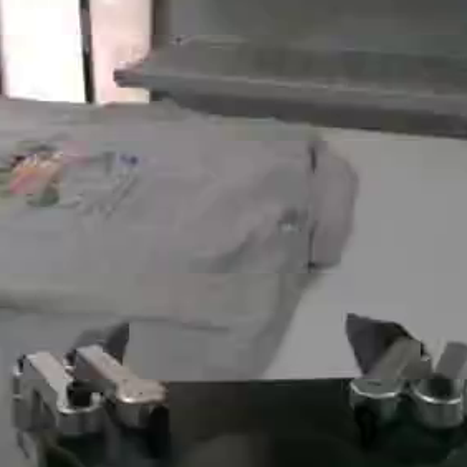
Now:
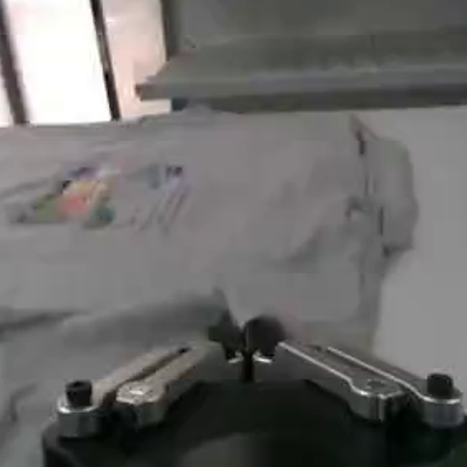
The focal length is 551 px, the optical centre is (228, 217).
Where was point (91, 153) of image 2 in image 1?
[51, 132]
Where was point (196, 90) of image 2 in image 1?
[174, 83]
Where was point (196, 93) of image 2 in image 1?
[174, 87]
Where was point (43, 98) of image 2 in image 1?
[21, 70]
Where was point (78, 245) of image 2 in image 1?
[17, 223]
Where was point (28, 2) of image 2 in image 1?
out of view
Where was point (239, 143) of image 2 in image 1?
[197, 143]
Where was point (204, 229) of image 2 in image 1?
[143, 222]
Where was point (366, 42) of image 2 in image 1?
[347, 60]
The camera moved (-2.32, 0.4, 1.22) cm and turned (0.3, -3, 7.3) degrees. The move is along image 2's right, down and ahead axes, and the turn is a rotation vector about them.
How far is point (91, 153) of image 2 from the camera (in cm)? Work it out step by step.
Same point in image 1: (51, 132)
Lens distortion: small
Without the rotation = (51, 132) rotated by (-0.3, 3, -7.3) degrees = (73, 157)
Parallax in x = 73 - 91 = -18 px
Pixels from centre = 73 - 228 = -155 px
Depth = (focal length * move right - pixels from centre * move ahead) / parallax = (551 * (-2.32) - (-155) * 1.22) / (-18) = (-1278.32 - (-189.1)) / (-18) = -1089.22 / (-18) = 60.5 cm
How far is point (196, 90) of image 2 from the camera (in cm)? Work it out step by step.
Same point in image 1: (174, 83)
Lens distortion: small
Without the rotation = (174, 83) rotated by (-0.3, 3, -7.3) degrees = (187, 93)
Parallax in x = 187 - 196 = -9 px, too small to triangulate
Estimated depth ≈ 119.5 cm
